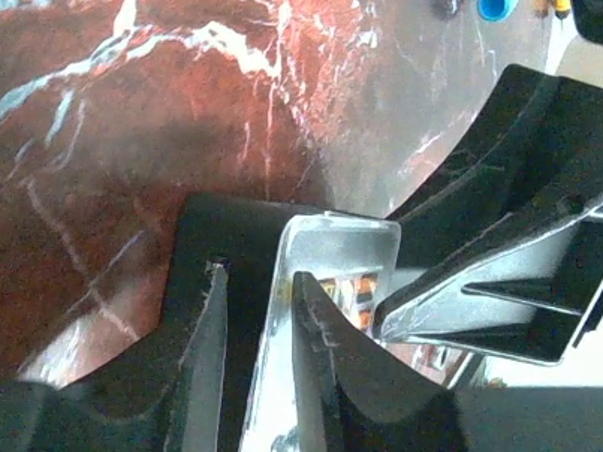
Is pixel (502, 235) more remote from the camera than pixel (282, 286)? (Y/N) Y.
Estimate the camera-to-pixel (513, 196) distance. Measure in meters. About 0.24 m.
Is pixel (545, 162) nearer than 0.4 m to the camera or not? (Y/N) Y.
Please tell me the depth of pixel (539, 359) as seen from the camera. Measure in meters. About 0.23 m.
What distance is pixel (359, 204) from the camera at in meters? About 0.27 m.
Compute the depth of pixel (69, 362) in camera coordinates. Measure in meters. About 0.13 m.
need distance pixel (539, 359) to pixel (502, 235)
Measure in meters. About 0.05 m.
